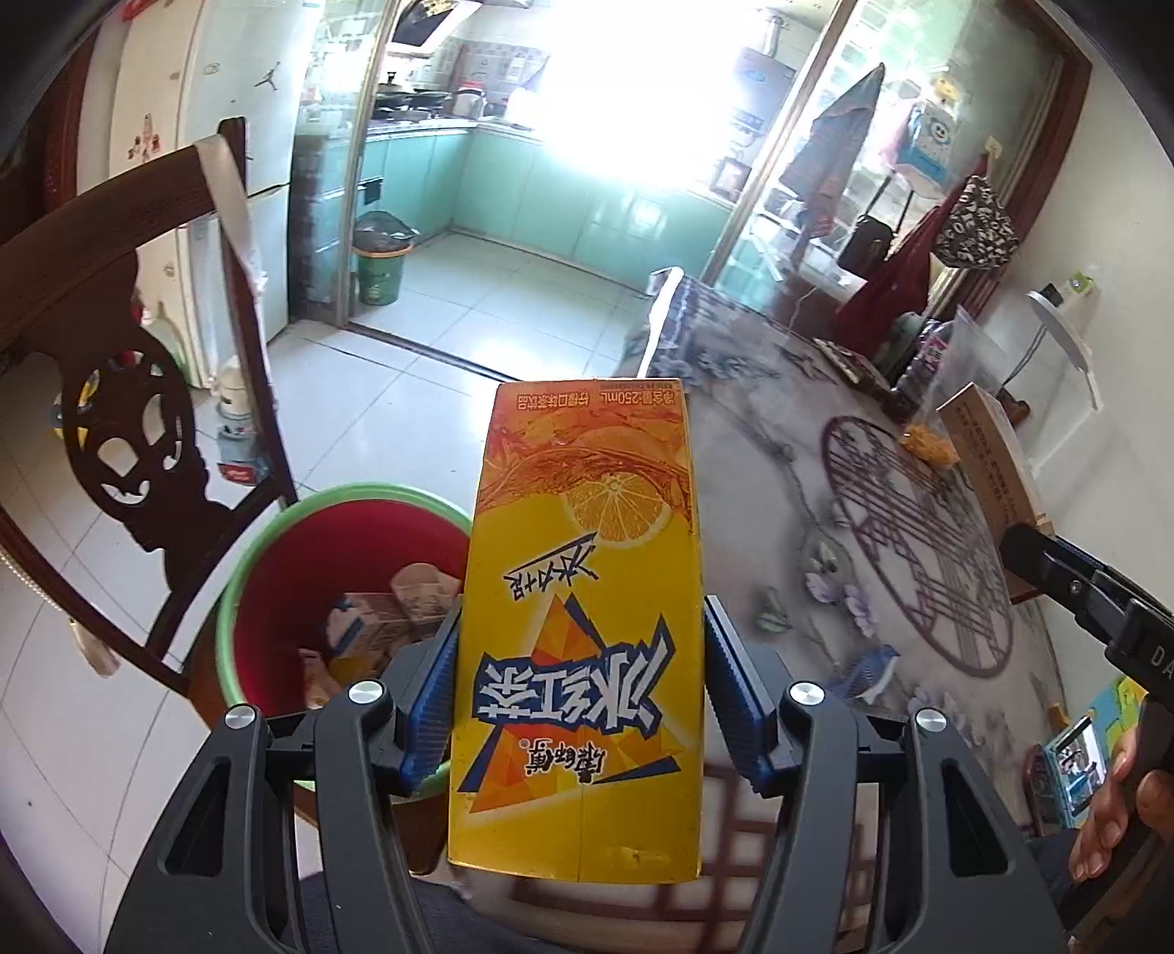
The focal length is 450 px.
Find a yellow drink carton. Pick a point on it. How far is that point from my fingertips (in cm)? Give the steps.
Where the fingertips would meet: pixel (587, 612), depth ≈ 13.1 cm
Yellow drink carton: pixel (582, 588), depth ≈ 10.1 cm
Forward = object depth - fingertip depth = 10.1 - 13.1 = -3.0 cm
Right of the fingertips ≈ -0.1 cm
Down from the fingertips ≈ -1.4 cm
Distance = √(forward² + right² + down²) = √((-3.0)² + (-0.1)² + (-1.4)²) = 3.3 cm
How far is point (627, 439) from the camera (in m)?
0.12
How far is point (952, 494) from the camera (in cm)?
59.9
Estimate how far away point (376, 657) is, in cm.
36.8
